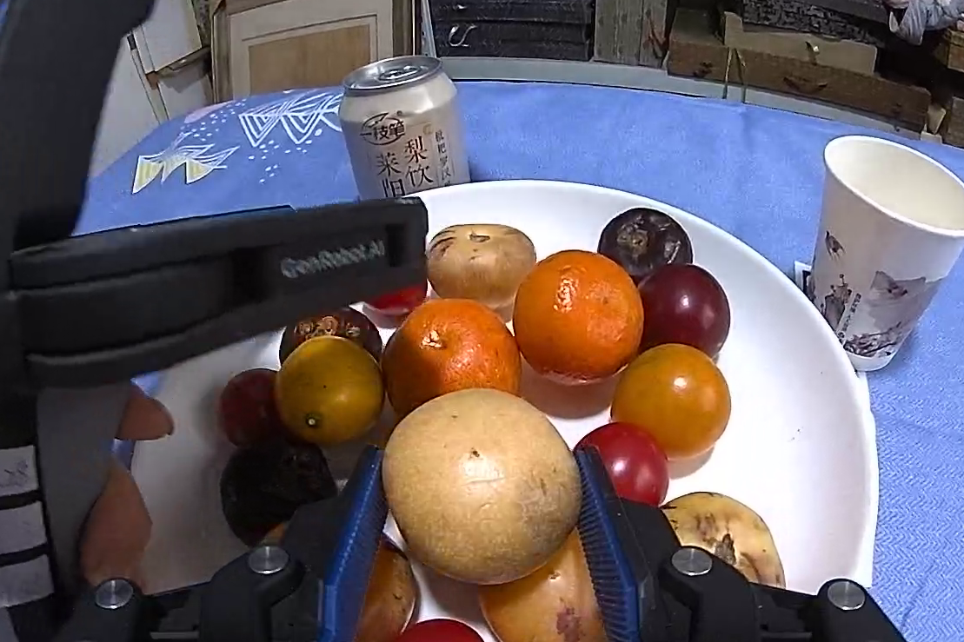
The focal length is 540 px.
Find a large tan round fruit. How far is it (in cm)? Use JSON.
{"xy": [480, 478], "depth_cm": 10.1}
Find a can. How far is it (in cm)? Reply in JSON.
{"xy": [398, 114], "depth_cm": 24.5}
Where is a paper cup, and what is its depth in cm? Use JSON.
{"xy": [900, 219], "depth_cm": 13.7}
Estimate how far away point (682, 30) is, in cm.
101.6
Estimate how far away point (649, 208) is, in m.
0.23
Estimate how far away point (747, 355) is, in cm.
18.7
